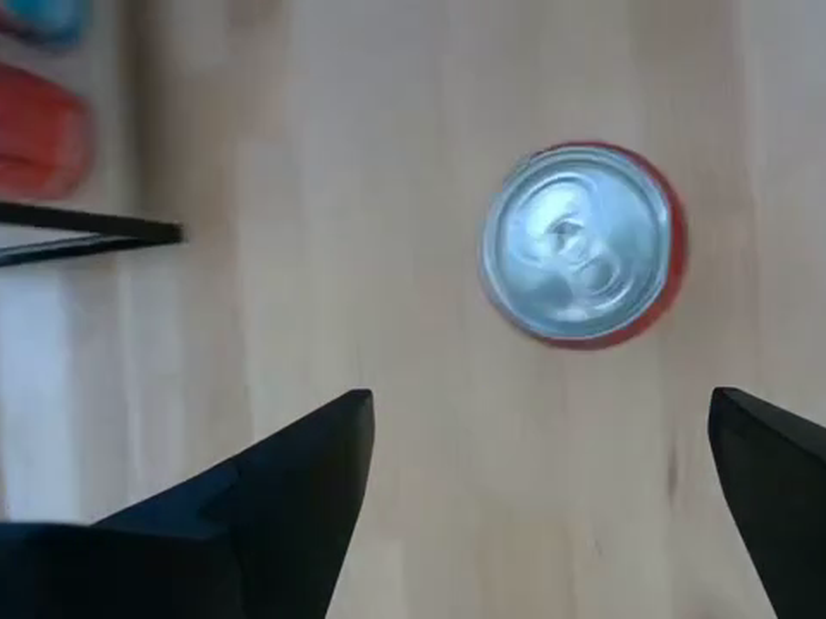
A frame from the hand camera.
The can at <584, 234> has a depth from the camera of 163 millimetres.
Centering the claw on the can at <584, 234> means moving it 20 millimetres to the right and 22 millimetres up.
